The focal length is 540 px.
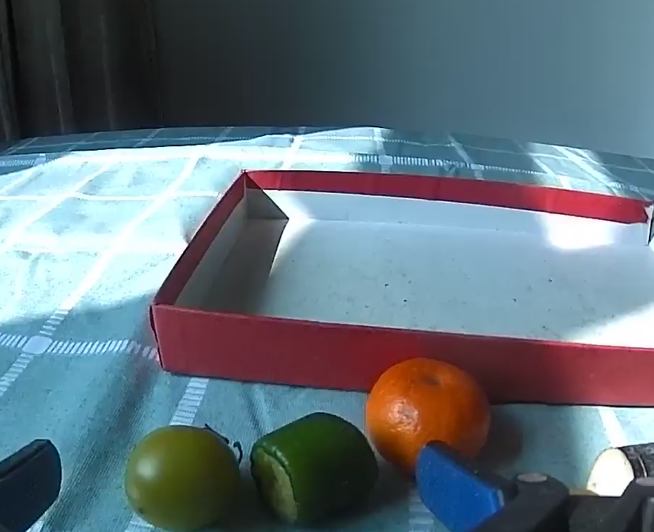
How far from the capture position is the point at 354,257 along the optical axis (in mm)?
326

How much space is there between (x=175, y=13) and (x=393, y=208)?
1095 millimetres

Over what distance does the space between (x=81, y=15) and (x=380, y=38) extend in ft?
2.177

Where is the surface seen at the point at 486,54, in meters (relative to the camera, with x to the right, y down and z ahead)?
(0.351, -0.449, 1.066)

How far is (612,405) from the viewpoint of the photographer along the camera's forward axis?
0.212m

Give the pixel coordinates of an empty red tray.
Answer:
(466, 365)

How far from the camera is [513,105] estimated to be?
1.095 m

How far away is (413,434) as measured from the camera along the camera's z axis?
17.0 centimetres

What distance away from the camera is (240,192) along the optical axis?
356 mm

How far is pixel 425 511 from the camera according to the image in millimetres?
167

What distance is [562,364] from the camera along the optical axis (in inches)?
7.92

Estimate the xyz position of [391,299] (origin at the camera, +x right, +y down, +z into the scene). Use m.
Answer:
(0.034, 0.017, 0.285)

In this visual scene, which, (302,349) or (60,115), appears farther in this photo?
(60,115)

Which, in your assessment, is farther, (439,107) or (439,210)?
(439,107)

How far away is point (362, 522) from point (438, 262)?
193mm

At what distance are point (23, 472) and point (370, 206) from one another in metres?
0.306

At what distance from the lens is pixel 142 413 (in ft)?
0.655

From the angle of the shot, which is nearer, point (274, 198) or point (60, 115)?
point (274, 198)
